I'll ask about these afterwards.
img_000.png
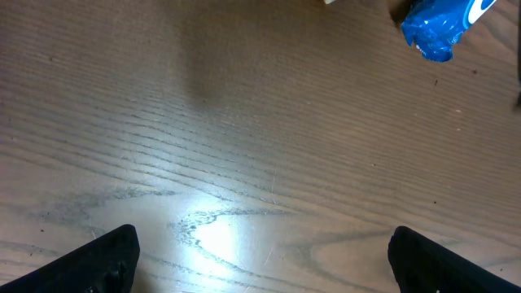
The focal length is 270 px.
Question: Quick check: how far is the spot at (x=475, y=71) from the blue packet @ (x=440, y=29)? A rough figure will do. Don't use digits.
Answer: Eighty-four millimetres.

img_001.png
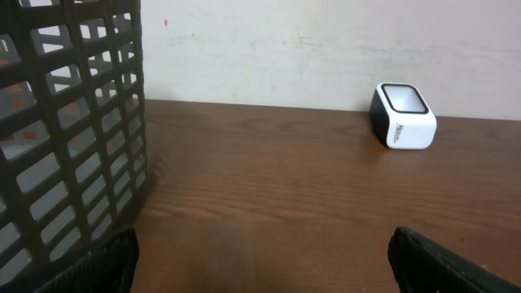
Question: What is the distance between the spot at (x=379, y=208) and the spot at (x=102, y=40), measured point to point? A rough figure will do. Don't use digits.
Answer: Three hundred fifty-four millimetres.

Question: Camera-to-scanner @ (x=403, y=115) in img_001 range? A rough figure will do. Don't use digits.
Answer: Four hundred fifty-three millimetres.

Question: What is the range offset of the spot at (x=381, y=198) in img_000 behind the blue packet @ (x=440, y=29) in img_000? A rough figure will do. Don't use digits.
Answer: Sixty-nine millimetres.

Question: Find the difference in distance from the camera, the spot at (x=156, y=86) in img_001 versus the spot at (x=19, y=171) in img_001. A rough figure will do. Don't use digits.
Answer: Four hundred thirty millimetres.

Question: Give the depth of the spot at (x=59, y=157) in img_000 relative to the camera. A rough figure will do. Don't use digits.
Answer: One hundred ninety-seven millimetres.

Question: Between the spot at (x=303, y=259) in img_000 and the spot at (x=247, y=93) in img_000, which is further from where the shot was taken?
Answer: The spot at (x=303, y=259) in img_000.

